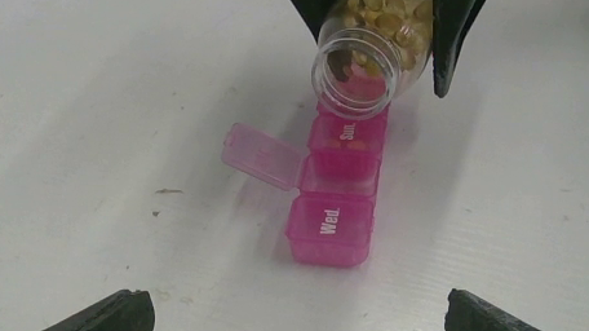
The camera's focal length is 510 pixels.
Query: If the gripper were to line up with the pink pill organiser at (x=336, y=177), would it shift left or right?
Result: right
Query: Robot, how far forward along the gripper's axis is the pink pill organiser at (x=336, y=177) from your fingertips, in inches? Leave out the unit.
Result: 4.1
